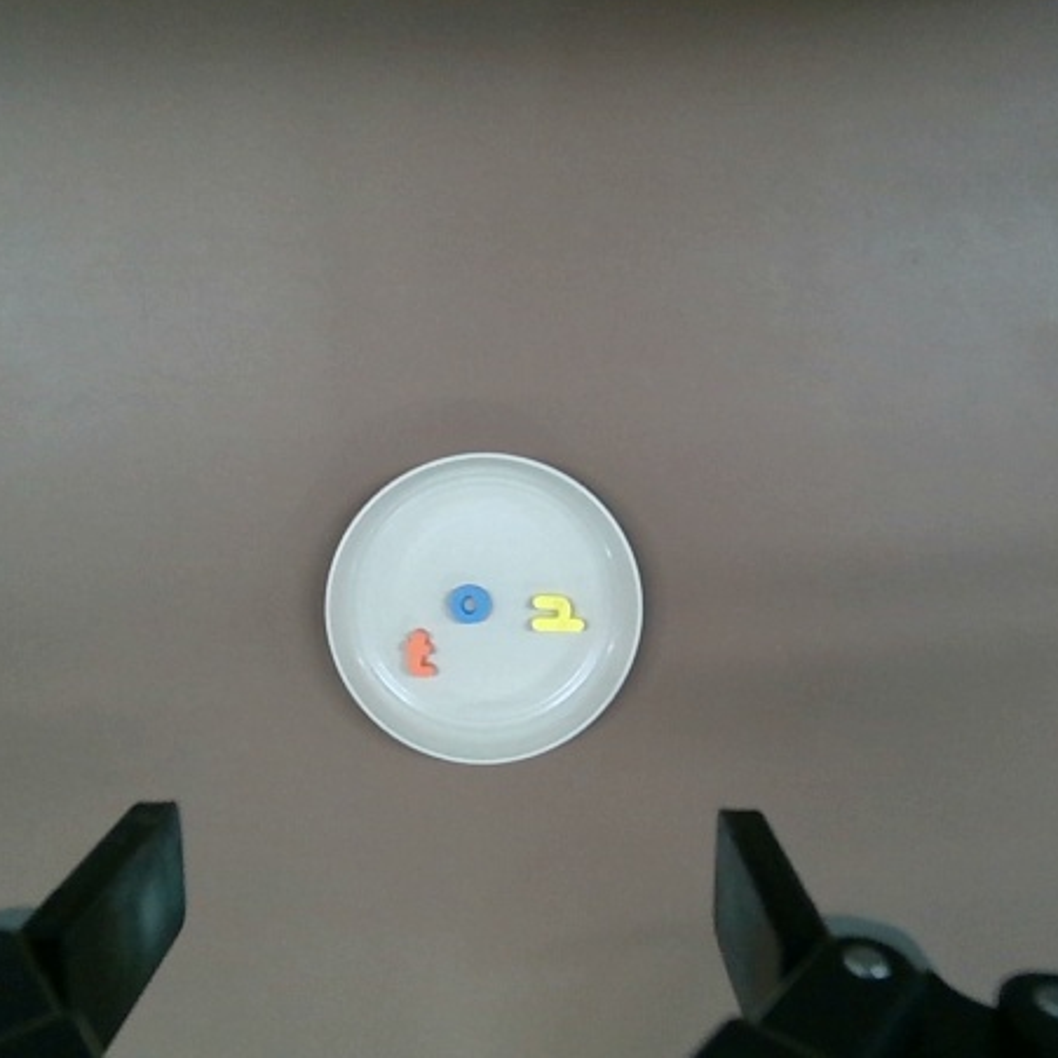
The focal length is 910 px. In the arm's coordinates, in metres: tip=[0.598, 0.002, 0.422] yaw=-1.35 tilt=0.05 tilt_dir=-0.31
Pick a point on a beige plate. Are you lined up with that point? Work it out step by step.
Beige plate: pixel (486, 531)
Going straight down, the gripper lands at: (478, 542)
Offset right in the picture: about 0.005 m
Offset up in the picture: about 0.007 m
Picture right, in the arm's axes = (cos(yaw), sin(yaw)) = (cos(-1.35), sin(-1.35)) = (0.219, -0.976)
Picture up, in the arm's axes = (-sin(yaw), cos(yaw)) = (0.976, 0.219)
Move = offset right * picture right + offset up * picture up = 0.005 * (0.219, -0.976) + 0.007 * (0.976, 0.219) = (0.008, -0.003) m
Goal = tip + move = (0.598, 0.002) + (0.008, -0.003) = (0.606, -0.001) m
Length of the move = sqrt(0.008^2 + (-0.003)^2) = 0.009 m
Lined up (within 0.02 m)? 0.009 < 0.02, so yes
